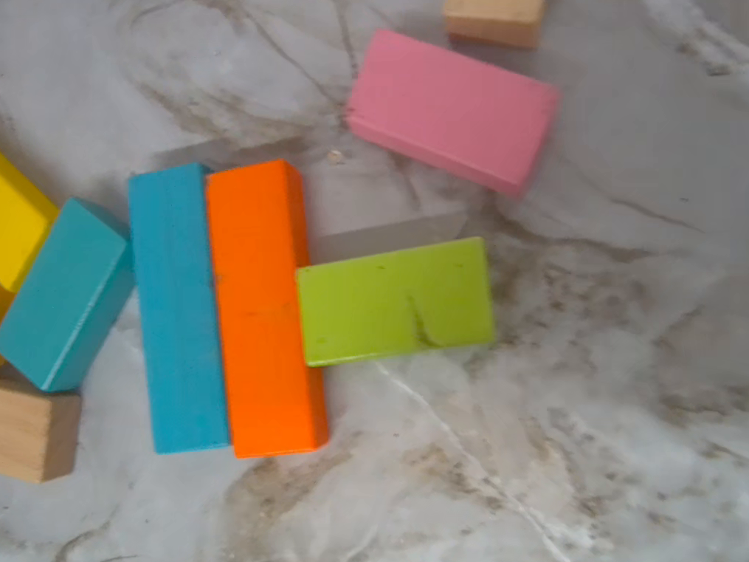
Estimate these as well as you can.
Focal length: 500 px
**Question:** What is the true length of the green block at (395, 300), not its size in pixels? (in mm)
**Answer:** Around 59 millimetres.

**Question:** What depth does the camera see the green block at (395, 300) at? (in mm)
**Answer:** Around 152 millimetres.

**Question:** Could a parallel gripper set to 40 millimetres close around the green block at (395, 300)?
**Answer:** Yes.

